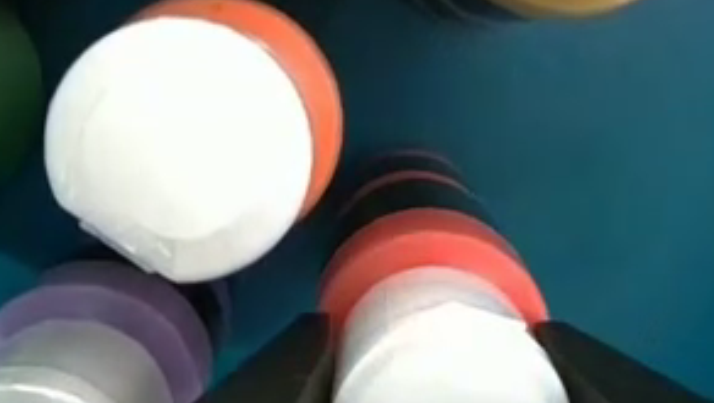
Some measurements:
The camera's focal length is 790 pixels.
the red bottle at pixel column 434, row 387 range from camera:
87 millimeters.
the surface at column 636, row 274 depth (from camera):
193 millimeters.
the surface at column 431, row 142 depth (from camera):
183 millimeters.
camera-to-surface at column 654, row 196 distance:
189 millimeters.
